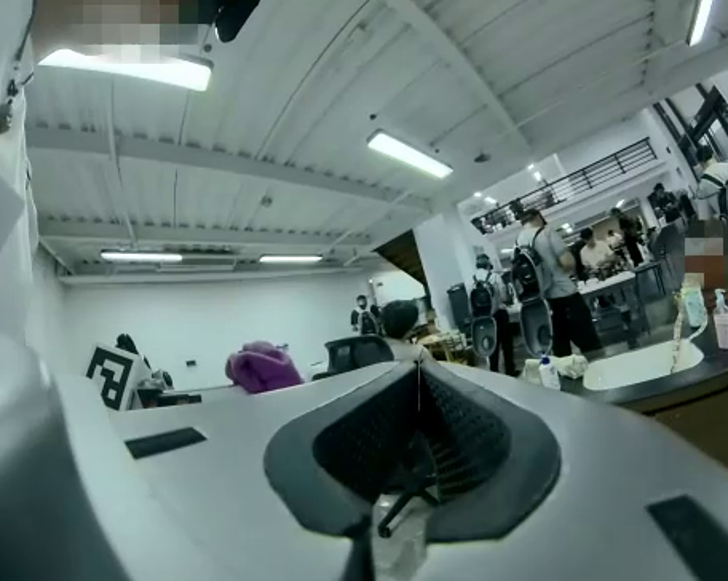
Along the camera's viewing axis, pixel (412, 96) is 1.6 m out.
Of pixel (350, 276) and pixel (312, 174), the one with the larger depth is pixel (350, 276).
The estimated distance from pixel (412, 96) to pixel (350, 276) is 4.2 m.
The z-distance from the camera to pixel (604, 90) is 1.3 m.
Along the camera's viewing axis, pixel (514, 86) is 1.5 m out.
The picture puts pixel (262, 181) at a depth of 2.3 m.
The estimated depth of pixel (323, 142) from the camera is 2.1 m.
